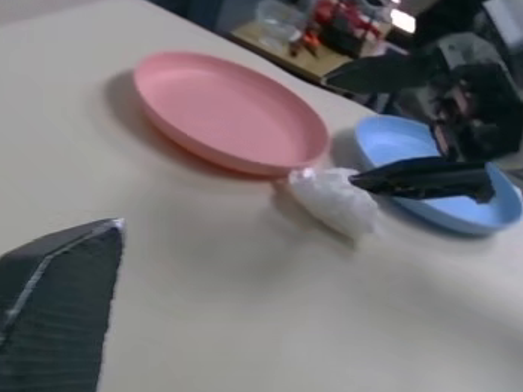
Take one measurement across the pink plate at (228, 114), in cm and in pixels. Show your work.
True span ≈ 18.2 cm
Edges: (135, 74), (321, 154)
Span in the image = sqrt((321 - 135)^2 + (154 - 74)^2) = 202 px
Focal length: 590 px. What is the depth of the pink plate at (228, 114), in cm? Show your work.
Distance = focal length * true span / span in the image = 590 * 18.2 / 202 = 53.2 cm
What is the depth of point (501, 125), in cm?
34.3
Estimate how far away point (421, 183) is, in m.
0.378
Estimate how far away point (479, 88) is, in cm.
34.1
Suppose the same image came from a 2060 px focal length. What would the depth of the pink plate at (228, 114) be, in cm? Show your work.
Distance = focal length * true span / span in the image = 2060 * 18.2 / 202 = 185.6 cm
